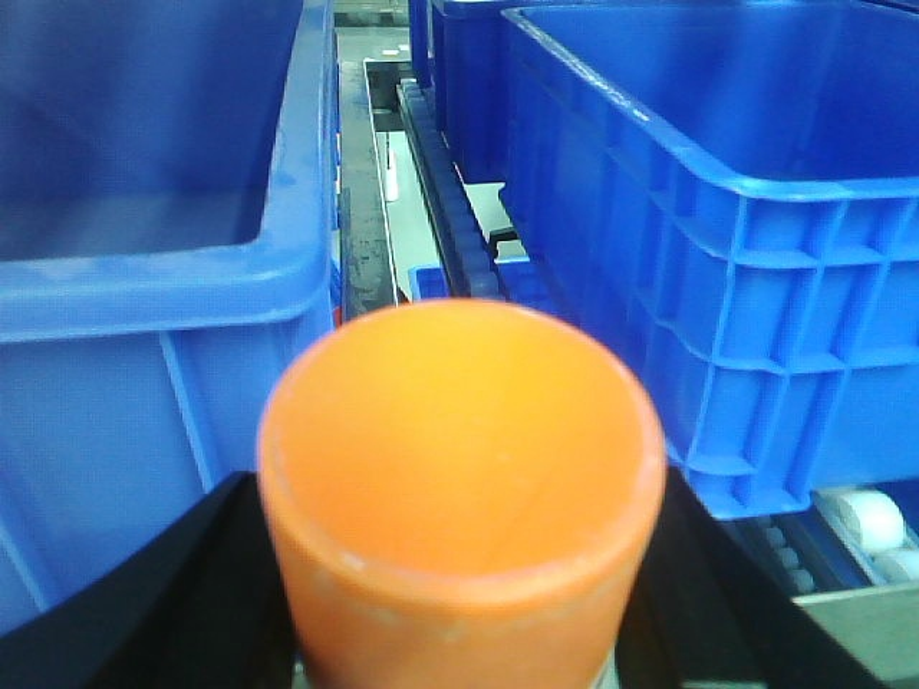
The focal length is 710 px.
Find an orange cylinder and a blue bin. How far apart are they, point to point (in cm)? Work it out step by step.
Orange cylinder: pixel (461, 452), depth ≈ 8.0 cm
Blue bin: pixel (167, 223), depth ≈ 58.2 cm
Offset across the image ≈ 24.3 cm
Depth offset = 58.2 - 8.0 = 50.2 cm
Distance = √(offset across the image² + depth offset²) = √(24.3² + 50.2²) = 55.8 cm
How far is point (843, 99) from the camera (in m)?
0.612
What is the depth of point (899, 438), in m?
0.324
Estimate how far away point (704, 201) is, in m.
0.276
